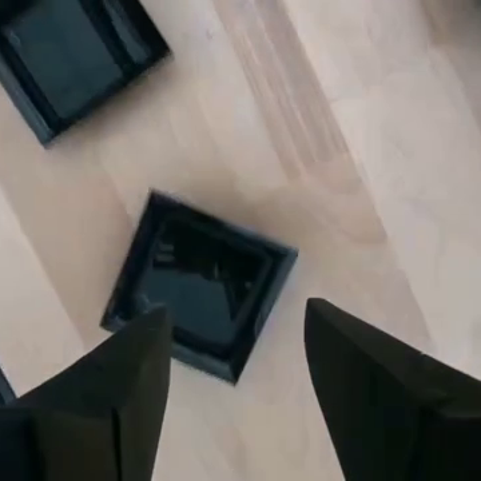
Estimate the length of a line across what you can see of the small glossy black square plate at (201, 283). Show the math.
Actual size: about 6.4 cm
Opposite edges: (125, 257), (266, 318)
Size in pixels = sqrt((266 - 125)^2 + (318 - 257)^2) = 154 px
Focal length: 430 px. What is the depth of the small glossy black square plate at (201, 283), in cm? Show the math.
Distance from the camera = focal length * actual size / size in pixels = 430 * 6.4 / 154 = 17.9 cm
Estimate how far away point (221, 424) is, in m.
0.199
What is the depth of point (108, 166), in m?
0.184
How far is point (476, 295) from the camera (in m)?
0.177
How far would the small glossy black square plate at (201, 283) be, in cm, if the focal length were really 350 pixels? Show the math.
Distance from the camera = focal length * actual size / size in pixels = 350 * 6.4 / 154 = 14.5 cm
